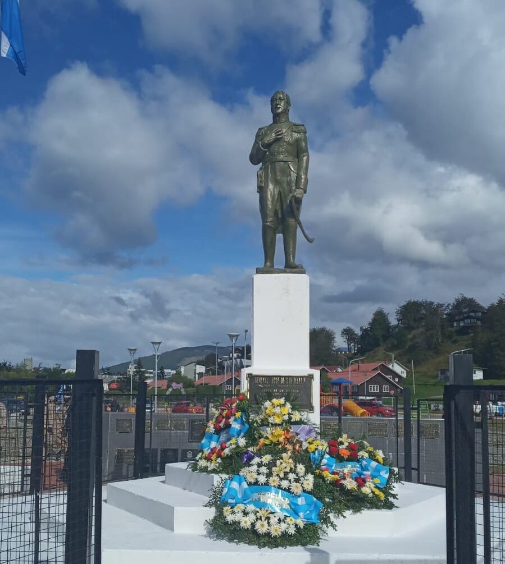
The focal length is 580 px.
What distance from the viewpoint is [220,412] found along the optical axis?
7199 millimetres

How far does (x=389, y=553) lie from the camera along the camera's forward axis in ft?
17.4

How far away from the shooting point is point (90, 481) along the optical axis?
350cm

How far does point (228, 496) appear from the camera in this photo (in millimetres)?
5605

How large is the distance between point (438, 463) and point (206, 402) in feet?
20.9

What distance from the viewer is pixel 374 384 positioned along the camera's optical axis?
228ft

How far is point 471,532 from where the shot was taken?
325 centimetres

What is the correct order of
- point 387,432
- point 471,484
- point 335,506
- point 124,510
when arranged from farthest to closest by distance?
point 387,432 → point 124,510 → point 335,506 → point 471,484

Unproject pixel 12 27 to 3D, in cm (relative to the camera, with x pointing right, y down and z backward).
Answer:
(-348, -369, -841)

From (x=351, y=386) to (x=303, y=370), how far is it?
5616cm

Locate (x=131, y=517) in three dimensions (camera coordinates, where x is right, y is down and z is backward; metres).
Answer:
(-1.42, 2.75, -6.77)

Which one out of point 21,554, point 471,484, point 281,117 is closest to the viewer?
point 471,484

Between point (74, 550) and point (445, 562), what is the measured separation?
334 cm

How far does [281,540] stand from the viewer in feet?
17.4

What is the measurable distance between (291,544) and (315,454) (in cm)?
111

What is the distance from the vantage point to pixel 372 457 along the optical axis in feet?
22.1

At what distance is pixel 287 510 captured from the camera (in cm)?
544

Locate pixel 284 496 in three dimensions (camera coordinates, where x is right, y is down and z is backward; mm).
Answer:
(301, 2025, -5465)

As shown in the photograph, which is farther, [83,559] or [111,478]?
[111,478]

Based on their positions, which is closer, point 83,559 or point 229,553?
point 83,559

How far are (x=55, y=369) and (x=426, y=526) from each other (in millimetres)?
11646

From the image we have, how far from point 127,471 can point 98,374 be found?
7.36 meters

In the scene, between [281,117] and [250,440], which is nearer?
[250,440]
